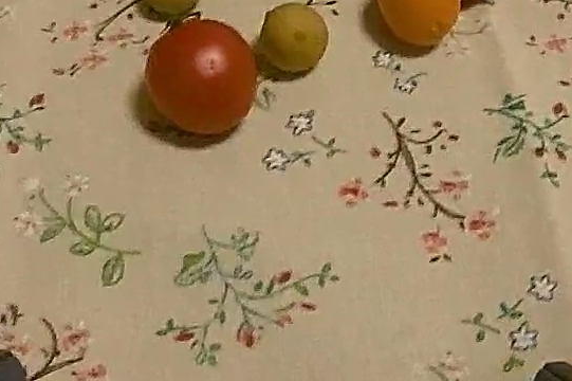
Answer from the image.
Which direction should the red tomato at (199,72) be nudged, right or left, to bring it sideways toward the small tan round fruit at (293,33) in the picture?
right
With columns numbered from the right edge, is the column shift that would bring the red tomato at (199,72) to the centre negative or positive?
negative
